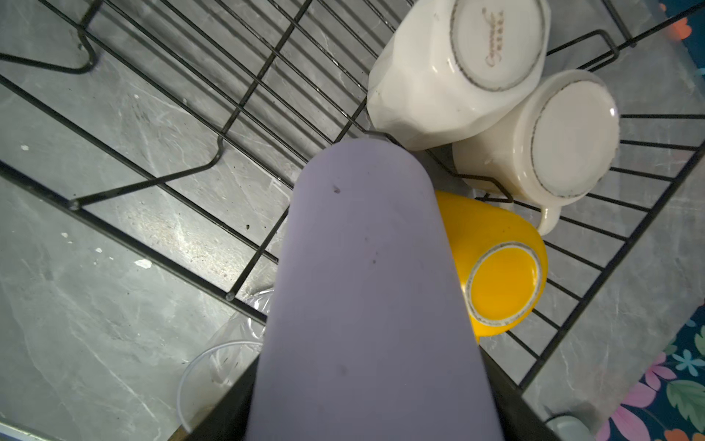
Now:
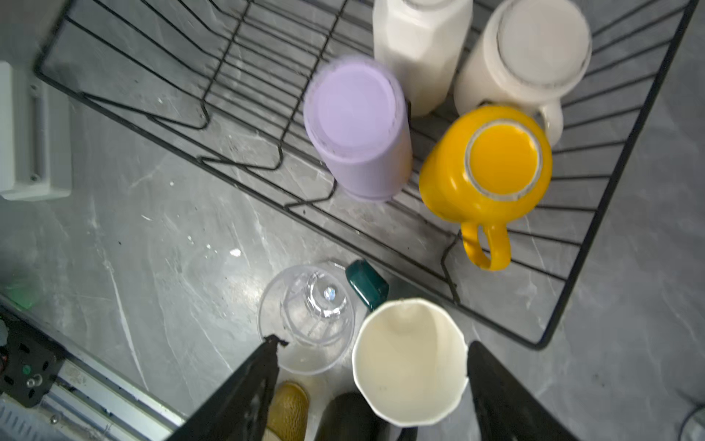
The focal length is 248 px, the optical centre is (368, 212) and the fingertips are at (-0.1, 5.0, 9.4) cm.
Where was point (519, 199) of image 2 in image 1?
[507, 324]
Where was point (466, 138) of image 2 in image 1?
[475, 257]
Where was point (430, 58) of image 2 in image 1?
[453, 135]
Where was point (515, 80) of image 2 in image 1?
[534, 180]
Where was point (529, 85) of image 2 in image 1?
[545, 189]
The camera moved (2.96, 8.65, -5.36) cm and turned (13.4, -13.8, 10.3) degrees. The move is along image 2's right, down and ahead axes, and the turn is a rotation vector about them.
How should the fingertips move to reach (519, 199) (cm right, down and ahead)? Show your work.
Match in image 1: (507, 324)
Lens distortion: small
Corrected for the turn = (507, 324) rotated by (-13.4, 13.8, -10.3) degrees = (667, 395)
Disparity in y = 395 − 199 = 196 px
Pixels from centre = 395 − 212 = 183 px
Depth = (focal length × move down − pixels from centre × move ahead) ÷ disparity = (248 × 8.65 − 183 × (-5.36)) ÷ 196 = (2145.2 − (-980.88)) ÷ 196 = 3126.08 ÷ 196 = 15.9 cm
Right of the camera = (x − centre x) × depth ÷ focal length = (519 − 368) × 15.9 ÷ 248 = 9.7 cm
Down from the camera = (y − centre y) × depth ÷ focal length = (199 − 212) × 15.9 ÷ 248 = -0.8 cm
Offset = (right, down, depth) − fingertips = (9.7, -0.8, 15.9) − (-0.1, 5.0, 9.4) = (9.8, -5.8, 6.5) cm
Between the fingers? no
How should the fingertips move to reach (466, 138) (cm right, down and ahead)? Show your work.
Match in image 1: (475, 257)
Lens distortion: small
Corrected for the turn = (475, 257) rotated by (-13.4, 13.8, -10.3) degrees = (582, 302)
Disparity in y = 302 − 138 = 164 px
Pixels from centre = 302 − 212 = 90 px
Depth = (focal length × move down − pixels from centre × move ahead) ÷ disparity = (248 × 8.65 − 90 × (-5.36)) ÷ 164 = (2145.2 − (-482.4)) ÷ 164 = 2627.6 ÷ 164 = 16.0 cm
Right of the camera ≈ 6.3 cm
Down from the camera ≈ -4.4 cm
Offset = (right, down, depth) − fingertips = (6.3, -4.4, 16.0) − (-0.1, 5.0, 9.4) = (6.4, -9.4, 6.6) cm
Between the fingers? no
